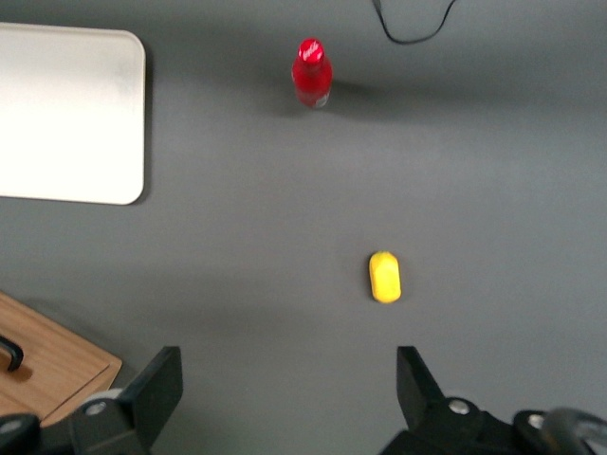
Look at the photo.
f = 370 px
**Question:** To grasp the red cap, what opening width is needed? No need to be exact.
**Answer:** 3 centimetres

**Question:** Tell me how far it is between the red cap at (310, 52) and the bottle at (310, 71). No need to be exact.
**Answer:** 3 centimetres

